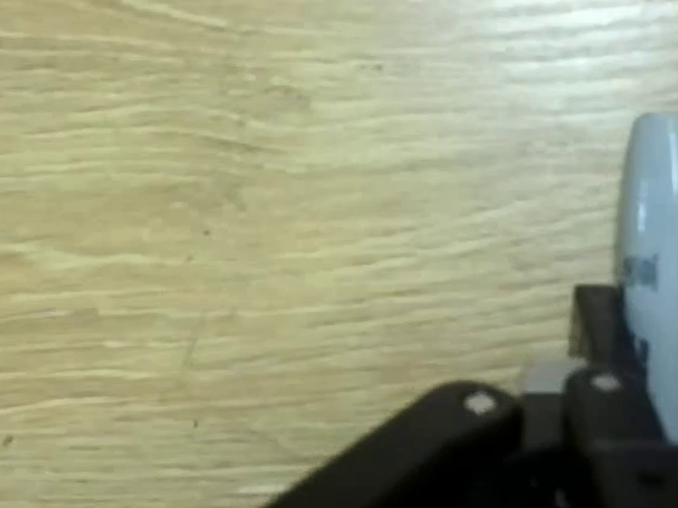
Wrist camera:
Of the marker located at (665, 213) and the surface at (403, 392), the camera is closer to the marker located at (665, 213).
The distance between the camera and the surface at (66, 440) comes out to 8.2 inches.
The z-distance from the camera to the surface at (659, 190) is 6.0 inches.
The marker located at (665, 213) and the surface at (434, 395) sit about 2.3 inches from each other.
